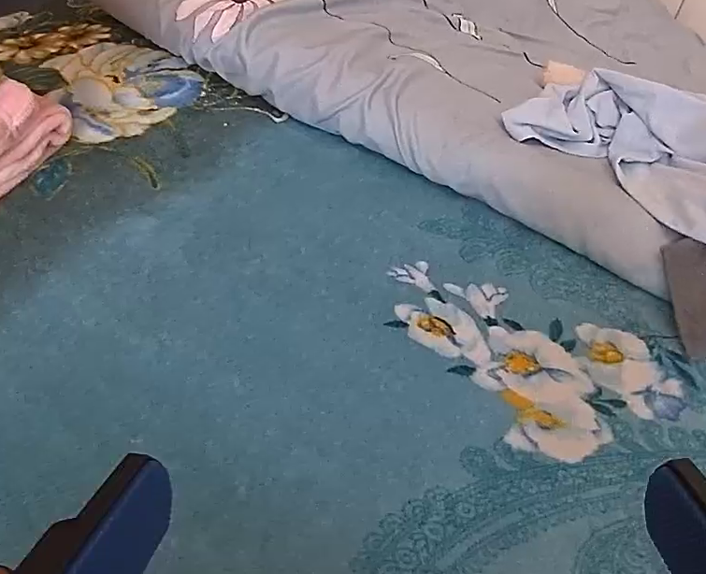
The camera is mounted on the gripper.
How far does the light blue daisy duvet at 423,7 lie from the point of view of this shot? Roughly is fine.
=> 68 centimetres from the camera.
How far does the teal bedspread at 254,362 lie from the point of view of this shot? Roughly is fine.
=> 34 centimetres from the camera.
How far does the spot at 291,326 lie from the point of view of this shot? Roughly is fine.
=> 37 centimetres from the camera.
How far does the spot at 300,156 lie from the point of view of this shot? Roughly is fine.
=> 50 centimetres from the camera.
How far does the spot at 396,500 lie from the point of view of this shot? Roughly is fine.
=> 30 centimetres from the camera.
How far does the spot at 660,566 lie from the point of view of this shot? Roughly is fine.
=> 28 centimetres from the camera.
